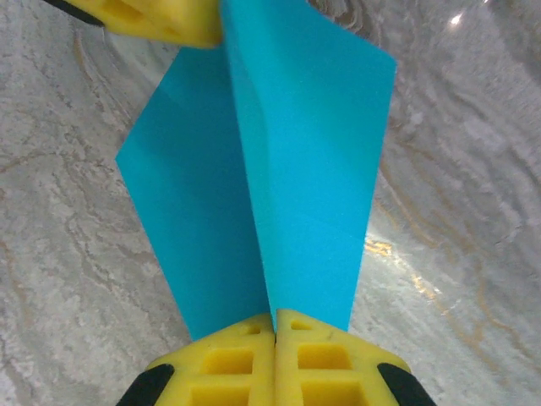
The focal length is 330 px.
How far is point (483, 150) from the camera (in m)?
0.158
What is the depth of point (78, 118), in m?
0.123
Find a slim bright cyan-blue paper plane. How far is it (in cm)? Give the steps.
Location: (248, 158)
Endpoints: (123, 146), (373, 192)
Size in the image = sqrt((373 - 123)^2 + (192 - 146)^2) = 254 px
True size: about 9.9 cm
Distance = focal length * true size / size in the image = 330 * 9.9 / 254 = 12.9 cm
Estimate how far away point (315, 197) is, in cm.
12.5
